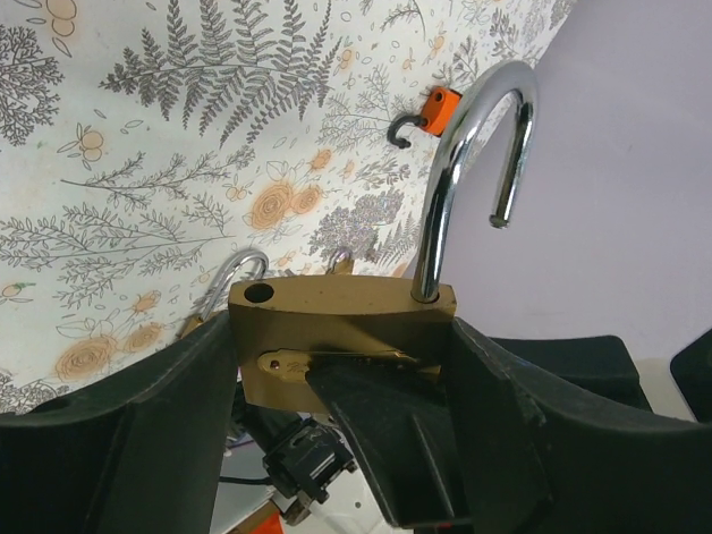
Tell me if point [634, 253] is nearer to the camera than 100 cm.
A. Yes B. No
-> A.
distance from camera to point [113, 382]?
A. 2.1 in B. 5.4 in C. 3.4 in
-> C.
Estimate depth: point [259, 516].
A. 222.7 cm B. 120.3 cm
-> A.
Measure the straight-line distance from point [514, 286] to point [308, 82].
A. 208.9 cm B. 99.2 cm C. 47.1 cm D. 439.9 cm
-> C.
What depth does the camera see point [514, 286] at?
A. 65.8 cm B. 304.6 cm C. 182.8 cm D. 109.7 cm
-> A.
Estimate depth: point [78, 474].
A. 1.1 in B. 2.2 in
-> B.
